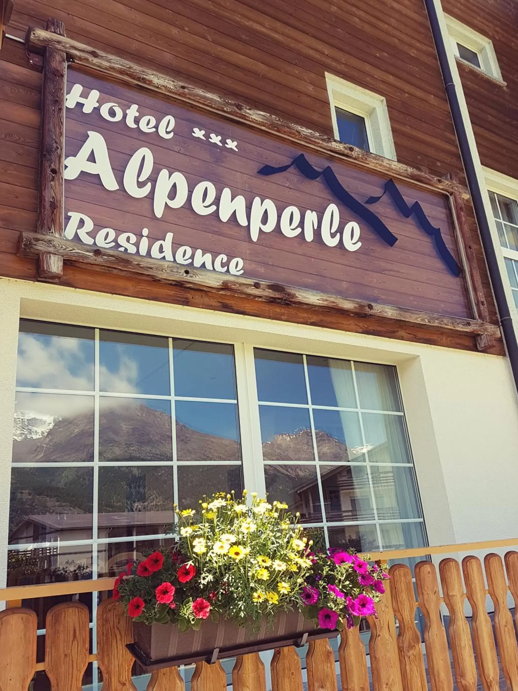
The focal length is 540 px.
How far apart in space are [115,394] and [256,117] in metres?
2.32

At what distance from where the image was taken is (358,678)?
2.07 m

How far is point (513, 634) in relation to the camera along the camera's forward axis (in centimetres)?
262

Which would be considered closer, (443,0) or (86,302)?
(86,302)

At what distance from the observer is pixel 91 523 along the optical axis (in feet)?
9.28

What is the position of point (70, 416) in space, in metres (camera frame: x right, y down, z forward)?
(-1.04, 0.40, 3.00)

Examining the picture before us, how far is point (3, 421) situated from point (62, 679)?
1348 mm

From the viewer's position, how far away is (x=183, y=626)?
5.45 feet

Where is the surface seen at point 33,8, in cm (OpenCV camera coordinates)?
(-141, -211, 345)

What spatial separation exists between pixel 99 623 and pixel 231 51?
4.13 meters

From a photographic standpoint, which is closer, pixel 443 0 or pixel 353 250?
pixel 353 250

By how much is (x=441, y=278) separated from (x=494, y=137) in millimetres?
2481

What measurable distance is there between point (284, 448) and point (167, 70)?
2778 mm

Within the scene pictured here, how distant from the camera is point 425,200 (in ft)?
16.5

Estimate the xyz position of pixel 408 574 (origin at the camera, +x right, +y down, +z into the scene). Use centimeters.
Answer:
(65, 99, 234)

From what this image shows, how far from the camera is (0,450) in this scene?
8.38 feet

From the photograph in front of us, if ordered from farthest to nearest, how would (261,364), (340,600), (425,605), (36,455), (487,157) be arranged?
(487,157) > (261,364) > (36,455) > (425,605) > (340,600)

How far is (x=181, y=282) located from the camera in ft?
10.8

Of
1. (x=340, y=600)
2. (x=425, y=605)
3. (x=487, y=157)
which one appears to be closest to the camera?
(x=340, y=600)

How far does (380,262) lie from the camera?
4.41 m

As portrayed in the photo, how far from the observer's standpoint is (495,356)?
4.84 meters

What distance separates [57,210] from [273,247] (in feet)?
4.89

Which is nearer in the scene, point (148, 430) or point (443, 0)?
point (148, 430)
